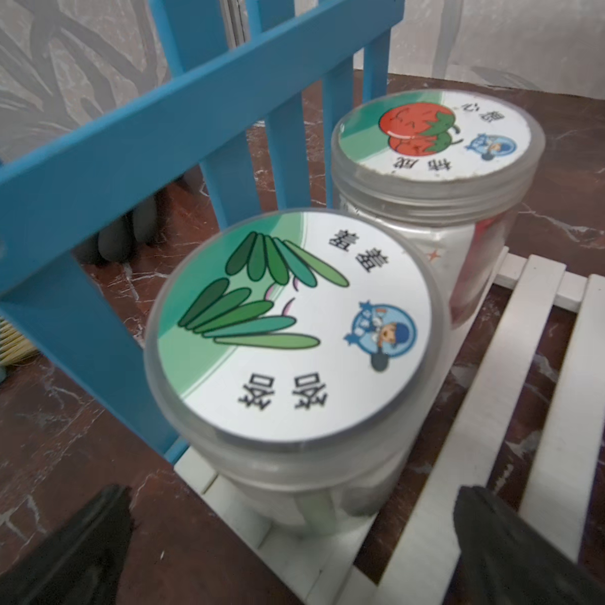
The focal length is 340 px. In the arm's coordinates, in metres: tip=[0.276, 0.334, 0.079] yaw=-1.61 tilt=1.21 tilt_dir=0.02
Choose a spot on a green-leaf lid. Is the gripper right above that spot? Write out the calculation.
Green-leaf lid: at (291, 324)
Going straight down, the gripper lands at: (294, 499)
Offset right in the picture ≈ 0.005 m
Offset up in the picture ≈ 0.031 m
Picture right, in the arm's axes = (cos(yaw), sin(yaw)) = (cos(-1.61), sin(-1.61)) = (-0.039, -0.999)
Picture up, in the arm's axes = (-sin(yaw), cos(yaw)) = (0.999, -0.039)
Move = offset right × picture right + offset up × picture up = 0.005 × (-0.039, -0.999) + 0.031 × (0.999, -0.039) = (0.031, -0.006) m
New position = tip + move = (0.276, 0.334) + (0.031, -0.006) = (0.307, 0.328) m
Distance to move = √(0.031² + (-0.006)²) = 0.032 m
Lined up (within 0.02 m)? 0.032 ≥ 0.02, so no
